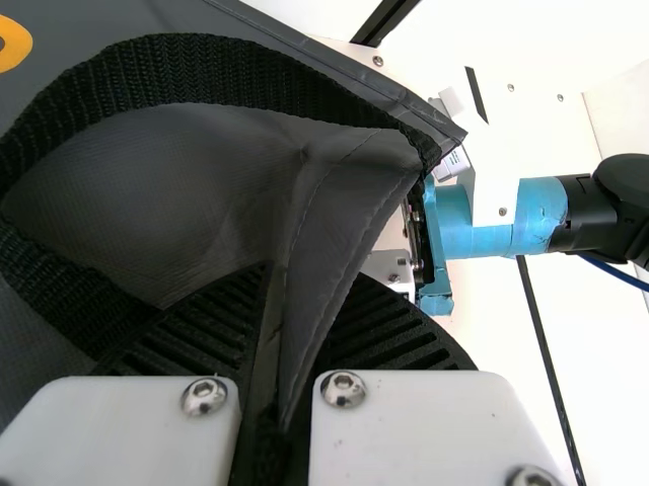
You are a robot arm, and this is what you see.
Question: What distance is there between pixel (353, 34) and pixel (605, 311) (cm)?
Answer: 53.1 cm

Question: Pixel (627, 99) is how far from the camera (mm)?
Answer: 658 mm

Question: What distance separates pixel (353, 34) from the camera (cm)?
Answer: 44.0 cm

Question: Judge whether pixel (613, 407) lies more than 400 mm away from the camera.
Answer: yes

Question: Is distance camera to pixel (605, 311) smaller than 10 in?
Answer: no

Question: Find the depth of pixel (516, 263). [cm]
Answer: 50.5 cm

